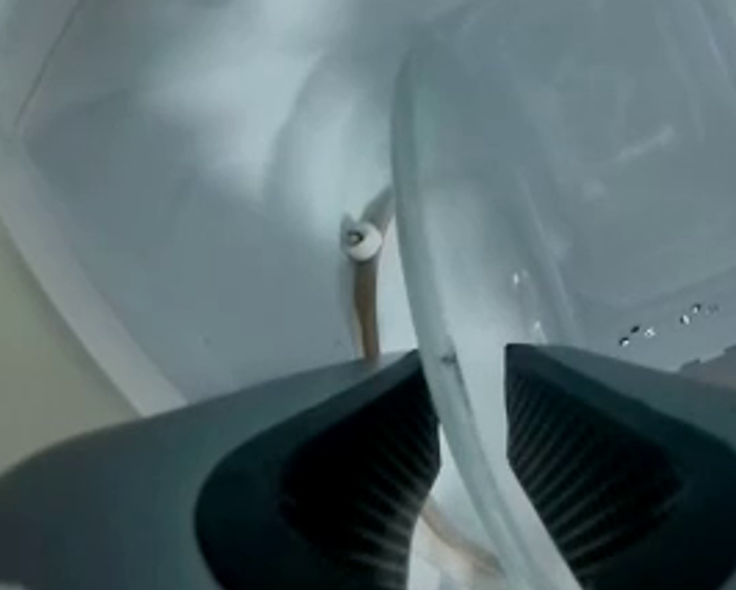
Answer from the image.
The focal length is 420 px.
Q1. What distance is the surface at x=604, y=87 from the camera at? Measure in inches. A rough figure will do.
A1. ~8 inches.

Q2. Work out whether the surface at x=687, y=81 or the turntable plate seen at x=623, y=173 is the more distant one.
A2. The turntable plate seen at x=623, y=173.

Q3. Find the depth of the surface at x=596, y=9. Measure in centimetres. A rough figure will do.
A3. ~18 centimetres.

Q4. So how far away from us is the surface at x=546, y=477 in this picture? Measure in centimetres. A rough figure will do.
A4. ~10 centimetres.

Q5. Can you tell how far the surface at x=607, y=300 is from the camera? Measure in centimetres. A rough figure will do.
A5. ~30 centimetres.

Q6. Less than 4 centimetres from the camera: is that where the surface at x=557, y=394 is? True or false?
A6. False.

